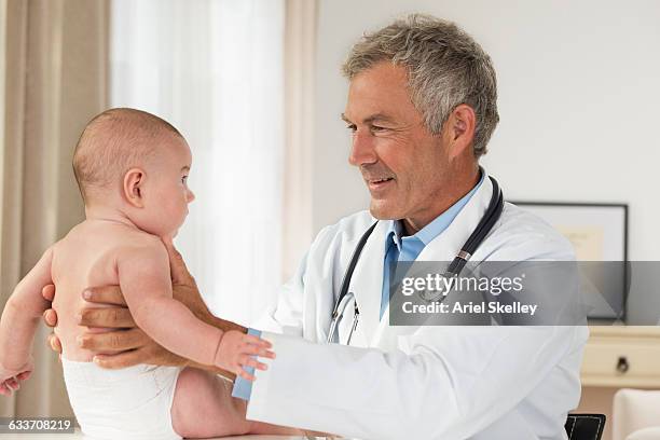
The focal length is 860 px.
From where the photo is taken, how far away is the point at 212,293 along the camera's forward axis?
3631 mm

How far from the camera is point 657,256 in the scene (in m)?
4.13

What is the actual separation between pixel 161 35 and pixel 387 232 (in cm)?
200

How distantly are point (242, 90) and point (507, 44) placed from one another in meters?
1.32

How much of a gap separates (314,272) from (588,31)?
2864 mm

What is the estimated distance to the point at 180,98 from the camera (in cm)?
349

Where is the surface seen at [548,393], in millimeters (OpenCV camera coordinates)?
(366, 290, 1449)

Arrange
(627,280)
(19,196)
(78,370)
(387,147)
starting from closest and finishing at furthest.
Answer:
(78,370) < (387,147) < (19,196) < (627,280)

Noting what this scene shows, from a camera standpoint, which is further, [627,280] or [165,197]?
[627,280]

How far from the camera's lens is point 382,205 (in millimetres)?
1612

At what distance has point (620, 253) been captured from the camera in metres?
4.08

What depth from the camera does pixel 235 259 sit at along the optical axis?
368 cm

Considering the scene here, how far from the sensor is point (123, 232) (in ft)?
4.46

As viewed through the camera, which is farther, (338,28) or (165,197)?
(338,28)

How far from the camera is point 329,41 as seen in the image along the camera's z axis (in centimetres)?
401

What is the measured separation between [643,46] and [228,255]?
2218mm

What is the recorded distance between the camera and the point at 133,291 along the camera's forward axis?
126 cm

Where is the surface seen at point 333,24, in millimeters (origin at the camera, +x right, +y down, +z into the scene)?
(18, -909, 4016)

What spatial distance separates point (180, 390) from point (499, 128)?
3.02 meters

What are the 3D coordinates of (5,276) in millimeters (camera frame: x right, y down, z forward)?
(-1053, 184, 2809)

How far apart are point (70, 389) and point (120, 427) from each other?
0.10 m

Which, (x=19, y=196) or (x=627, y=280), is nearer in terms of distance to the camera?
(x=19, y=196)

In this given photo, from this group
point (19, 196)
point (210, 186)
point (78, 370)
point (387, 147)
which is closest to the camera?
point (78, 370)
